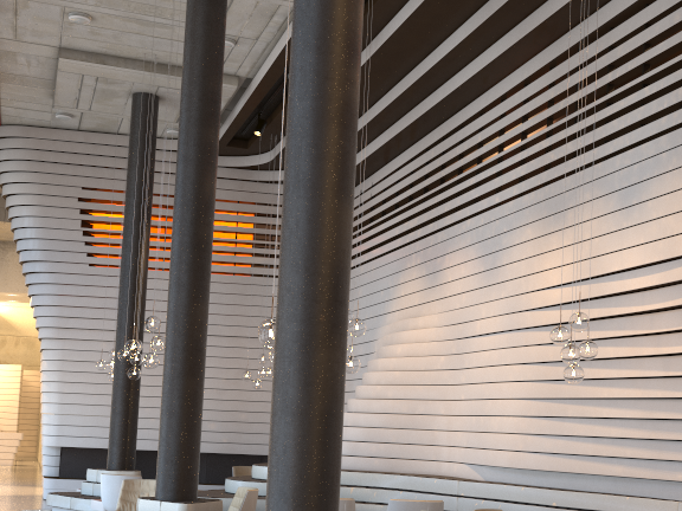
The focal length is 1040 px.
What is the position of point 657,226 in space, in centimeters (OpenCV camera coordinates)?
(258, -24, 841)

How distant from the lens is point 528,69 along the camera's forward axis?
36.6ft

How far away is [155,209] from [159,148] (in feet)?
3.37

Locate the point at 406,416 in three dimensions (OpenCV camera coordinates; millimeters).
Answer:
(795, 1956, 12511)

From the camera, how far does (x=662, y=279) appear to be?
8348mm

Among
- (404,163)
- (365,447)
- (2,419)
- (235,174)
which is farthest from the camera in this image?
(2,419)

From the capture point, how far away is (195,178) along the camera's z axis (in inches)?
382

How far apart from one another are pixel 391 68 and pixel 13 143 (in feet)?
25.5

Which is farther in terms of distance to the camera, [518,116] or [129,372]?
[129,372]

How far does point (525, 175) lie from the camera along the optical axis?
1098cm

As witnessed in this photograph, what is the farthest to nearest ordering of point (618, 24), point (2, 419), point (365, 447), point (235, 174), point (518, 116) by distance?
point (2, 419), point (235, 174), point (365, 447), point (518, 116), point (618, 24)

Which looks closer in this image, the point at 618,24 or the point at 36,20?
the point at 618,24

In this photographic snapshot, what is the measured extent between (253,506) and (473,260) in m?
3.76

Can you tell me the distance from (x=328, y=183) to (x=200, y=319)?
14.6 feet

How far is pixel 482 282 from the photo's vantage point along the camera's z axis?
11.7 meters

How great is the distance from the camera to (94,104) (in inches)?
627

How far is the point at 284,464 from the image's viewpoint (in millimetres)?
5166

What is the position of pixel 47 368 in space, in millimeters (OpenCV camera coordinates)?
(-4893, 1910, 17771)

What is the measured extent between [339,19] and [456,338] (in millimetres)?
7209

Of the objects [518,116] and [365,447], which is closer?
[518,116]

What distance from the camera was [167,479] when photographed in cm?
927

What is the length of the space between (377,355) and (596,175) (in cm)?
569

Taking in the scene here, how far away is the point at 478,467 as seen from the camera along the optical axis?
1132 cm
